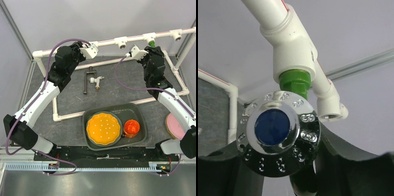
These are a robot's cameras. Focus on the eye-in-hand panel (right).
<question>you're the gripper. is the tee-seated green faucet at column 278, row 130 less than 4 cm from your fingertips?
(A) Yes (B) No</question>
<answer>(B)</answer>
